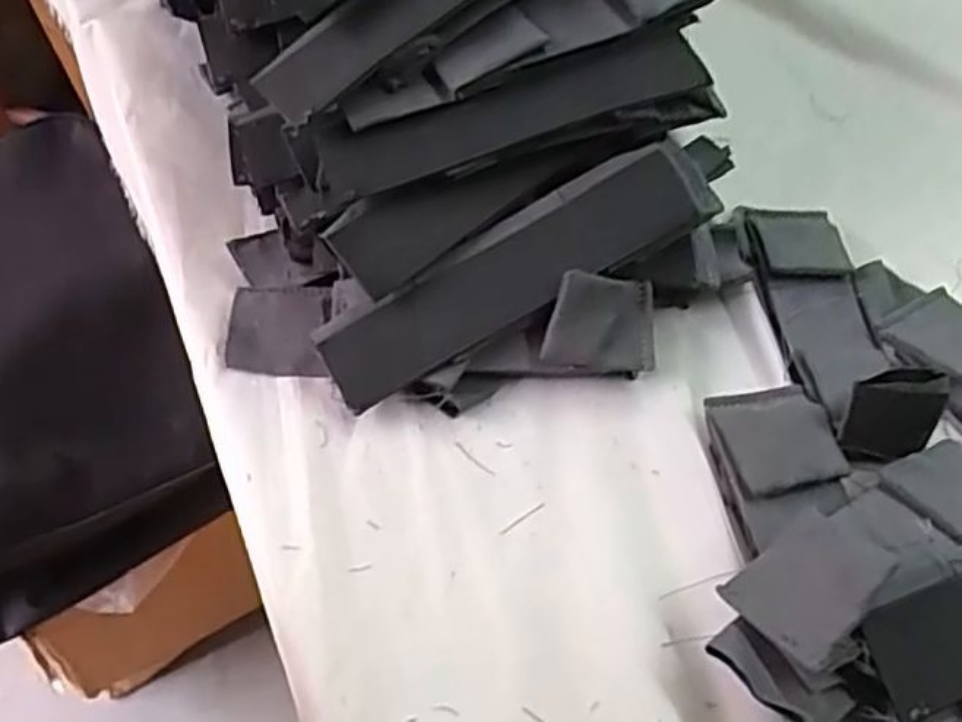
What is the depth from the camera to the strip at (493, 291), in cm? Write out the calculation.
Edge pixels: (329, 371), (698, 168)
Physical size across the view: about 19.5 cm
Size in pixels = sqrt((698 - 329)^2 + (371 - 168)^2) = 421 px
Focal length: about 860 px
Depth = focal length * physical size / size in pixels = 860 * 19.5 / 421 = 39.8 cm
